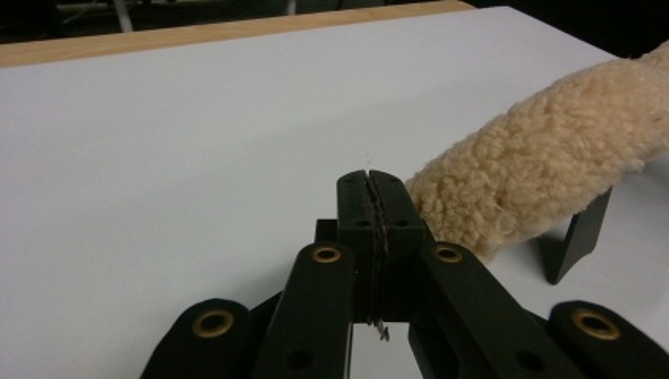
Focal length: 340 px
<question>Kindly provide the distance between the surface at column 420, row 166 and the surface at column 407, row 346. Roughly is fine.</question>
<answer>Approximately 132mm</answer>
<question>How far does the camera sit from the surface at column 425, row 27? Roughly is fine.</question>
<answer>Approximately 457mm</answer>
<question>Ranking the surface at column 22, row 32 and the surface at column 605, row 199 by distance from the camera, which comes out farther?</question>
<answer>The surface at column 22, row 32</answer>
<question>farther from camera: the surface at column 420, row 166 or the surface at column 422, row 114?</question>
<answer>The surface at column 422, row 114</answer>
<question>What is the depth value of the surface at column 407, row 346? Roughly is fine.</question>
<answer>Approximately 159mm</answer>
